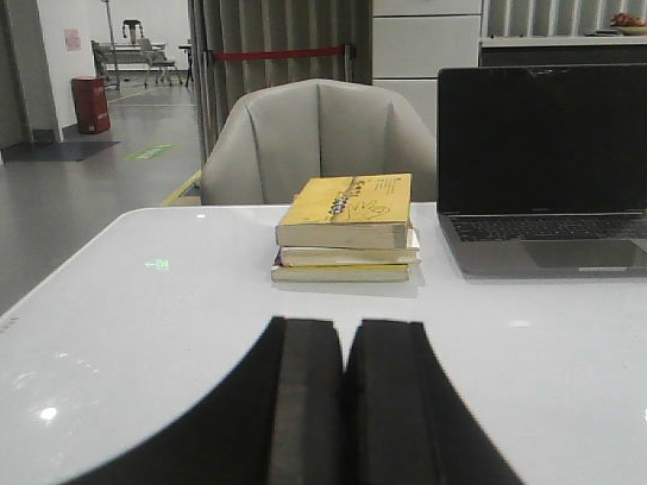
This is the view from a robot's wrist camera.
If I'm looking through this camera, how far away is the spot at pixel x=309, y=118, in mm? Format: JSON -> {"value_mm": 1184}
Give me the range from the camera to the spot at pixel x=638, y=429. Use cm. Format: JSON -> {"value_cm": 40.0}
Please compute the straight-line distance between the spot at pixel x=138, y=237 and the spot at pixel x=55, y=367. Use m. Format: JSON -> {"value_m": 0.325}
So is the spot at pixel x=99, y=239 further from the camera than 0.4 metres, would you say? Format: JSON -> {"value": true}
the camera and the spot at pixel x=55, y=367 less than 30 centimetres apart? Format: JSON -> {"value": false}
